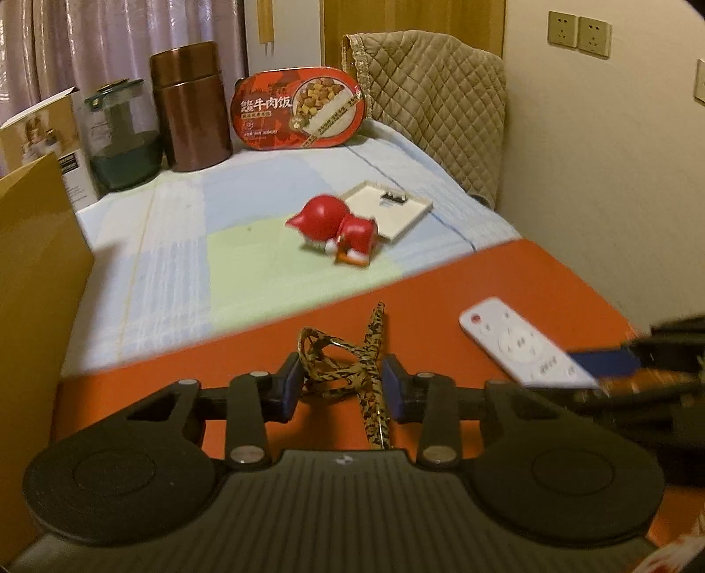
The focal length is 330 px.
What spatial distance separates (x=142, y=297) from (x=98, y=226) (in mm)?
197

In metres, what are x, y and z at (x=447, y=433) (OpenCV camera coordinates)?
(0.024, 0.036, 0.068)

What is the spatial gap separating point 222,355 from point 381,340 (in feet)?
0.334

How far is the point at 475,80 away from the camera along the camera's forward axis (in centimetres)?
59.0

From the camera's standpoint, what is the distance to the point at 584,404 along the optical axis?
0.106 m

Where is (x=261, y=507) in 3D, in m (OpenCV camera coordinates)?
(-0.014, 0.039, 0.046)

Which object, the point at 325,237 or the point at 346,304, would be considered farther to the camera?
the point at 325,237

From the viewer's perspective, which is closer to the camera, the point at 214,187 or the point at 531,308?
the point at 531,308

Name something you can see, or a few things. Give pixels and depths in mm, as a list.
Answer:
- patterned hair clip (352,361): 183 mm

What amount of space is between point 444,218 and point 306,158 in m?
0.230

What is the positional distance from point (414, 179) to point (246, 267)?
0.785ft

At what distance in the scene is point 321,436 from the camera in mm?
160

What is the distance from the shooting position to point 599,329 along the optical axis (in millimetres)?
201

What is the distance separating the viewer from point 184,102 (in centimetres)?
38.0

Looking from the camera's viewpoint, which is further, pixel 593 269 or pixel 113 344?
pixel 593 269

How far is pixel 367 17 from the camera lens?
1.581 ft

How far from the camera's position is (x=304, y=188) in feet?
1.225

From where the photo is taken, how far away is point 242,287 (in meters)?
0.247
